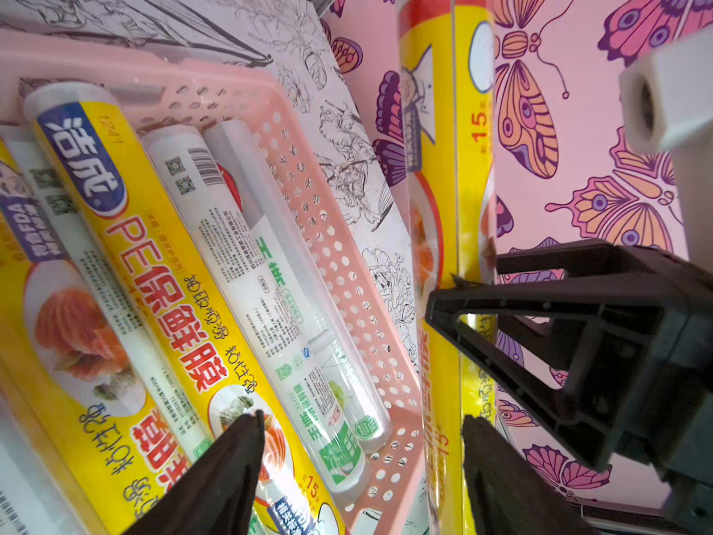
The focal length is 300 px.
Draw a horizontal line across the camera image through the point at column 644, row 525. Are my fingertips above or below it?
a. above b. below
a
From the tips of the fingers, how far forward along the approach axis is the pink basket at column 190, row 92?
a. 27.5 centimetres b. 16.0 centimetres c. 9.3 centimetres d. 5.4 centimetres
b
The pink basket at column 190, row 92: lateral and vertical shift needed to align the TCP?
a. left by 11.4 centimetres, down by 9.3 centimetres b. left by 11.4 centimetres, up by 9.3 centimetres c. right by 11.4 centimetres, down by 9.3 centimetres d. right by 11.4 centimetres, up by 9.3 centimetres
b
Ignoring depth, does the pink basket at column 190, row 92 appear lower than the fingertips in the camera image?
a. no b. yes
a
